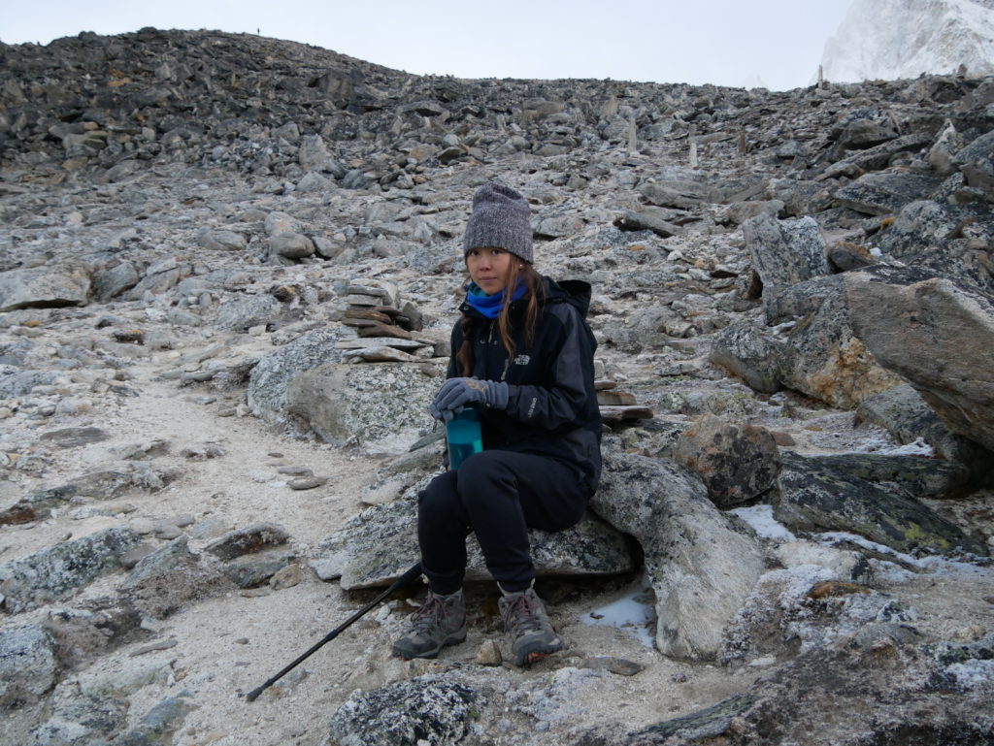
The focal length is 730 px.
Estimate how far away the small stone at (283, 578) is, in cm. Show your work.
Opposite edges: (269, 585), (301, 570)
Physical size: about 16.3 cm
Size in pixels = sqrt((301 - 269)^2 + (585 - 570)^2) = 35 px
Distance from the camera = focal length * physical size / size in pixels = 730 * 16.3 / 35 = 340.0 cm
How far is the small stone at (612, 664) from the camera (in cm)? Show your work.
Opposite edges: (584, 658), (641, 671)
Physical size: about 19.5 cm
Size in pixels = sqrt((641 - 584)^2 + (671 - 658)^2) = 58 px
Distance from the camera = focal length * physical size / size in pixels = 730 * 19.5 / 58 = 245.4 cm
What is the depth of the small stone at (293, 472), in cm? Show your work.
Opposite edges: (277, 471), (312, 471)
Physical size: about 23.4 cm
Size in pixels = 312 - 277 = 35 px
Distance from the camera = focal length * physical size / size in pixels = 730 * 23.4 / 35 = 488.1 cm
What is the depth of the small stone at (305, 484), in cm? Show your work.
Opposite edges: (287, 485), (328, 480)
Physical size: about 25.7 cm
Size in pixels = sqrt((328 - 287)^2 + (485 - 480)^2) = 41 px
Distance from the camera = focal length * physical size / size in pixels = 730 * 25.7 / 41 = 457.6 cm
